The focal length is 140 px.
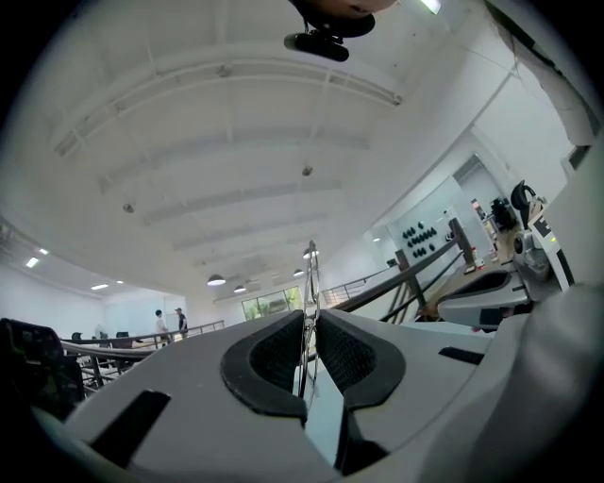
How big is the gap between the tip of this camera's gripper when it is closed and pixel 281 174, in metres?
3.17

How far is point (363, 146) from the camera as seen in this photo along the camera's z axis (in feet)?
9.03

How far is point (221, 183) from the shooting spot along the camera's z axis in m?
2.42

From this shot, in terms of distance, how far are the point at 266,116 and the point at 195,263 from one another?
15.377 ft

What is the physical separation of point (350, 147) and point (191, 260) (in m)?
5.56

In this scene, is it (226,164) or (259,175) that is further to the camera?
(259,175)

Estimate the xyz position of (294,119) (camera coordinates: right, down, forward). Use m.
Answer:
(-0.167, -1.967, 1.893)

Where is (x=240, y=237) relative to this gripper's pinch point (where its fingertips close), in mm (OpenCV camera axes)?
(-1927, -157, 3884)

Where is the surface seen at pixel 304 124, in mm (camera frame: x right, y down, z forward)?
(-15, -1978, 2041)

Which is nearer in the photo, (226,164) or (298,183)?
(226,164)

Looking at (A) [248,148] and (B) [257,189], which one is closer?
(A) [248,148]

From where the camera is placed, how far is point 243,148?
2.02 metres

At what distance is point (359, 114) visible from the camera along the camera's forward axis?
2.08 metres

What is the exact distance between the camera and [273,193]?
3.26 metres

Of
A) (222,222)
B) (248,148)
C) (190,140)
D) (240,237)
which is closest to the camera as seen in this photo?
(190,140)

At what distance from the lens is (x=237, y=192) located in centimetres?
278.7

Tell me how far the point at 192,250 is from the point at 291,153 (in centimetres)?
375.6

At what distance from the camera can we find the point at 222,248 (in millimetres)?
4104

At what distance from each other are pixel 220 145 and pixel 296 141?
51.86 inches

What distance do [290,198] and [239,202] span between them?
4.181ft

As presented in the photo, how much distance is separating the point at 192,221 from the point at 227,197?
1081 mm

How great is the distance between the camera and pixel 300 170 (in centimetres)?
295.9

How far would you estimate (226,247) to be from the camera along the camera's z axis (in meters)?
4.16

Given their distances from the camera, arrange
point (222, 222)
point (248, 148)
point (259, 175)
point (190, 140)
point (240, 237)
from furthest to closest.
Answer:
point (240, 237) → point (222, 222) → point (259, 175) → point (248, 148) → point (190, 140)

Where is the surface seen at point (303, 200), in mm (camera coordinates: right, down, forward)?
(-50, -1117, 3855)
